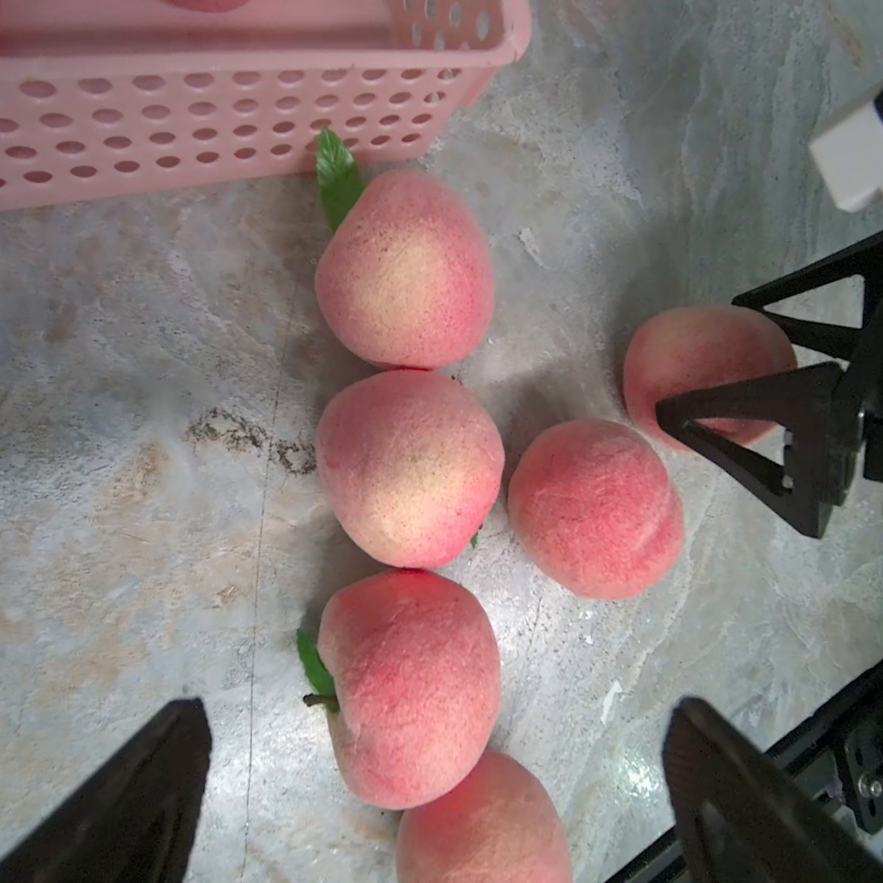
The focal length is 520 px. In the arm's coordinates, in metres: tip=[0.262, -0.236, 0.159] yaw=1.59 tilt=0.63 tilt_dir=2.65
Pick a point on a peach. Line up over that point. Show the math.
Peach: pixel (407, 259)
Where the gripper would land: (321, 568)
Gap right in the image ≈ 0.020 m
Gap up in the image ≈ 0.113 m
Image right, in the arm's axes = (cos(yaw), sin(yaw)) = (cos(1.59), sin(1.59)) = (-0.019, 1.000)
Image up, in the arm's axes = (-sin(yaw), cos(yaw)) = (-1.000, -0.019)
Move = gap right · image right + gap up · image up = 0.020 · (-0.019, 1.000) + 0.113 · (-1.000, -0.019) = (-0.113, 0.018) m
New position = tip + move = (0.262, -0.236) + (-0.113, 0.018) = (0.149, -0.218) m
Distance to move = √((-0.113)² + 0.018²) = 0.114 m
Lined up before the move (within 0.02 m)? 0.114 ≥ 0.02, so no
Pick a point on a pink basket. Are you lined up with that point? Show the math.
Pink basket: pixel (129, 96)
Where the gripper would land: (321, 568)
Gap right in the image ≈ -0.069 m
Gap up in the image ≈ 0.149 m
Image right, in the arm's axes = (cos(yaw), sin(yaw)) = (cos(1.59), sin(1.59)) = (-0.019, 1.000)
Image up, in the arm's axes = (-sin(yaw), cos(yaw)) = (-1.000, -0.019)
Move = gap right · image right + gap up · image up = -0.069 · (-0.019, 1.000) + 0.149 · (-1.000, -0.019) = (-0.148, -0.072) m
New position = tip + move = (0.262, -0.236) + (-0.148, -0.072) = (0.114, -0.308) m
Distance to move = √((-0.148)² + (-0.072)²) = 0.165 m
Lined up (within 0.02 m)? 0.165 ≥ 0.02, so no
